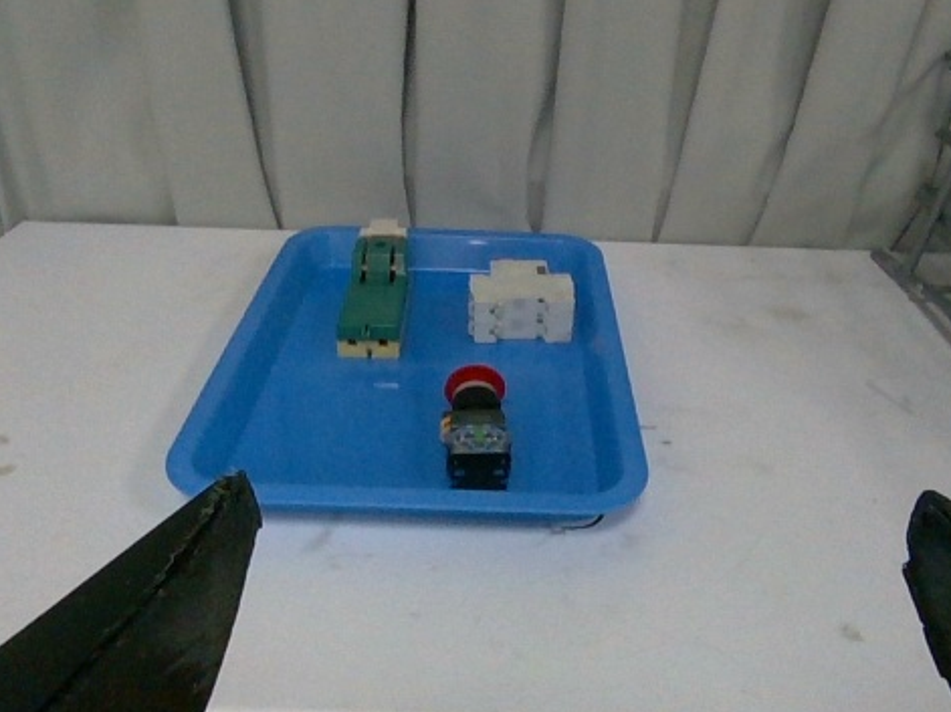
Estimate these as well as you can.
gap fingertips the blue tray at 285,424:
0.43 m
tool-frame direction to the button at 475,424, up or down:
down
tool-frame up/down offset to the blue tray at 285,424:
0.24 m down
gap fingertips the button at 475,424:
0.36 m
